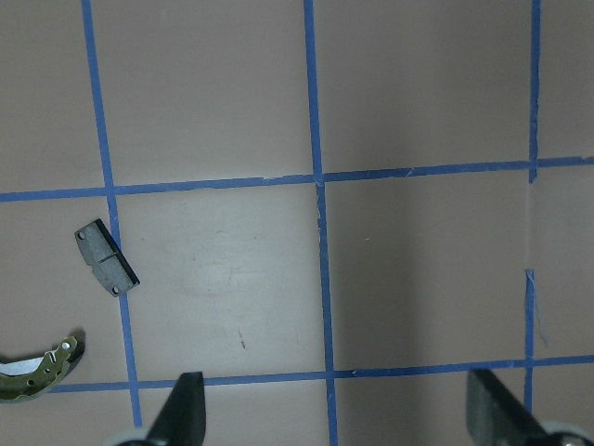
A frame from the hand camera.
How far does the spot at pixel column 312, row 20 lie from the point of view of this shot?
46.5 centimeters
From the spot at pixel column 145, row 247, how far is the spot at pixel column 120, row 315?
9.0 centimeters
Distance of the spot at pixel column 373, row 246 from the lens?
50.2 centimeters
